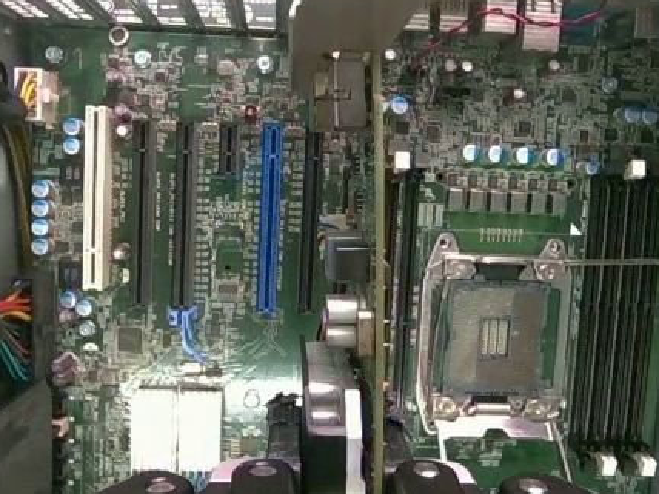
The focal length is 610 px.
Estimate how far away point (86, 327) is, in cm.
29.6
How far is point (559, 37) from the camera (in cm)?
29.4
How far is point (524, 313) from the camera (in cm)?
30.5
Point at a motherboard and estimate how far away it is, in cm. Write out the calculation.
Location: (197, 202)
Opposite edges: (36, 251), (657, 259)
Apparent size = sqrt((657 - 36)^2 + (259 - 251)^2) = 621 px
True size: about 30.5 cm
Distance = focal length * true size / apparent size = 610 * 30.5 / 621 = 30.0 cm
